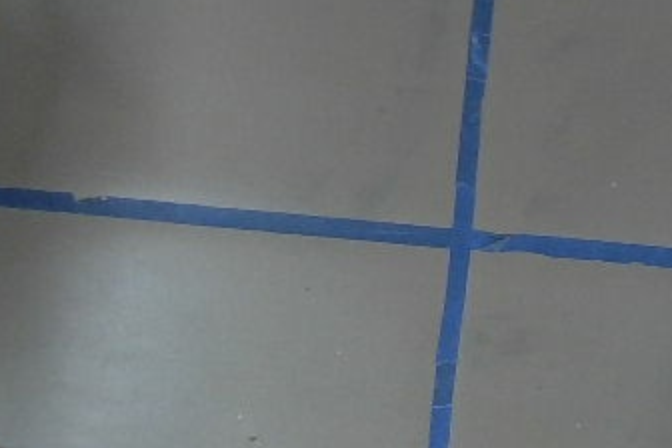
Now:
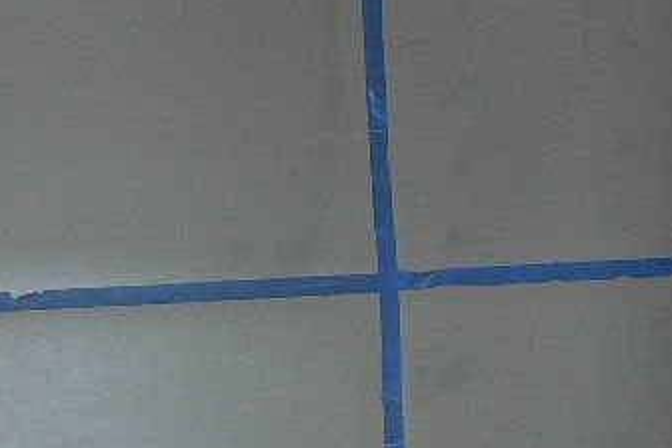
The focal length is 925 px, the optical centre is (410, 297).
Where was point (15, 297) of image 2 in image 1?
[77, 199]
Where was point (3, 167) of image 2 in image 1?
[82, 62]
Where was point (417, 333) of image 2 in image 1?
[483, 296]
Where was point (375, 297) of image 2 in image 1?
[445, 252]
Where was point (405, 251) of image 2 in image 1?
[483, 209]
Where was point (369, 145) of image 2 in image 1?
[463, 92]
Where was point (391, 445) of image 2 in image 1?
[439, 407]
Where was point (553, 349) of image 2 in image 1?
[622, 333]
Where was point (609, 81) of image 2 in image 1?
out of view
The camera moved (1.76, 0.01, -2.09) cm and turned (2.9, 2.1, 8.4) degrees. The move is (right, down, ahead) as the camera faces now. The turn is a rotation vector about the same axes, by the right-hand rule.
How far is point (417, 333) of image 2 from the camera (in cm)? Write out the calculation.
Match in image 1: (483, 296)
Lens distortion: small
Corrected for the turn = (483, 296) rotated by (-2.9, -2.1, -8.4) degrees = (452, 334)
Shift in x = 452 - 417 = 35 px
Pixels from centre = 452 - 410 = 42 px
Depth = (focal length · move right - pixels from centre · move ahead) / shift = (925 · 1.76 - 42 · (-2.09)) / 35 = (1628 - (-87.78)) / 35 = 1715.78 / 35 = 49.0 cm
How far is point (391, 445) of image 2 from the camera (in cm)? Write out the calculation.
Match in image 1: (439, 407)
Lens distortion: small
Corrected for the turn = (439, 407) rotated by (-2.9, -2.1, -8.4) degrees = (425, 452)
Shift in x = 425 - 391 = 34 px
Pixels from centre = 425 - 410 = 15 px
Depth = (focal length · move right - pixels from centre · move ahead) / shift = (925 · 1.76 - 15 · (-2.09)) / 34 = (1628 - (-31.35)) / 34 = 1659.35 / 34 = 48.8 cm
